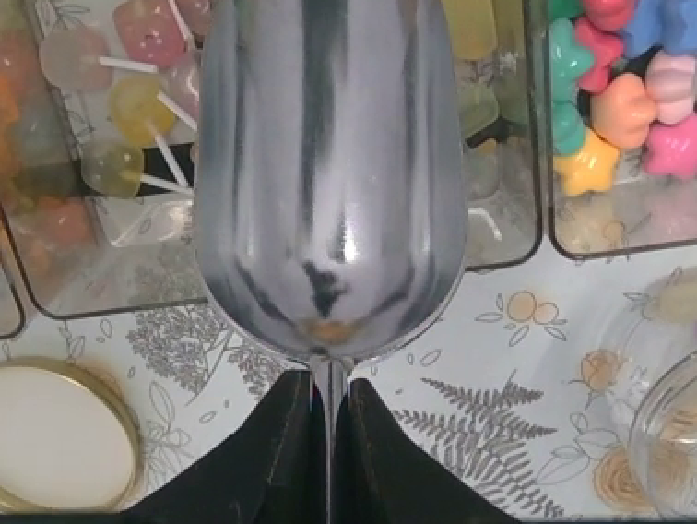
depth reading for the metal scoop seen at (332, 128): 11.7 cm
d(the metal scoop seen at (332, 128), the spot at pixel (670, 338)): 21.7 cm
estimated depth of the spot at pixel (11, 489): 32.4 cm
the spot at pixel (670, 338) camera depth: 28.4 cm
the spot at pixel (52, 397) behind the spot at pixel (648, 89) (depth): 7.1 cm
